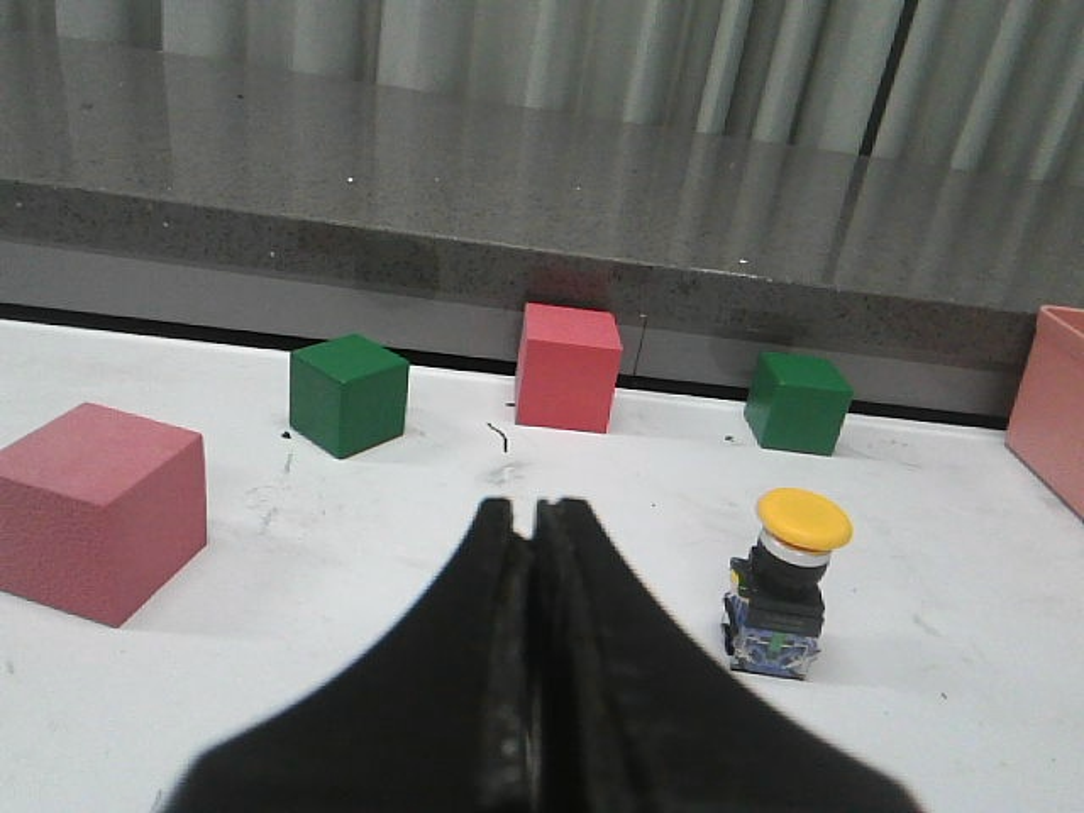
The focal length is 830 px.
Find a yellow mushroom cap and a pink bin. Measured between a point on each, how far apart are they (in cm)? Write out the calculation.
Yellow mushroom cap: pixel (800, 517), depth: about 33.9 cm
Pink bin: pixel (1047, 410), depth: about 54.3 cm
Difference in the image plane: about 22.5 cm
Depth difference = 54.3 - 33.9 = 20.4 cm
Distance = sqrt(difference in the image plane^2 + depth difference^2) = sqrt(22.5^2 + 20.4^2) = 30.4 cm
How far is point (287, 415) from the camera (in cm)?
48.9
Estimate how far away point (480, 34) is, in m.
1.106
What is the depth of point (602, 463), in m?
0.491
